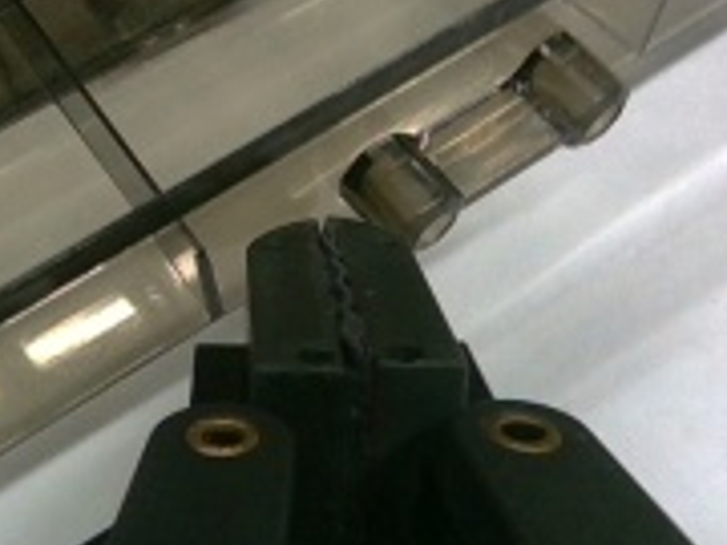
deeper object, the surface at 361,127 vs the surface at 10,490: The surface at 10,490
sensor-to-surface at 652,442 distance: 133 mm
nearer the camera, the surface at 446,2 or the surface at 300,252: The surface at 300,252
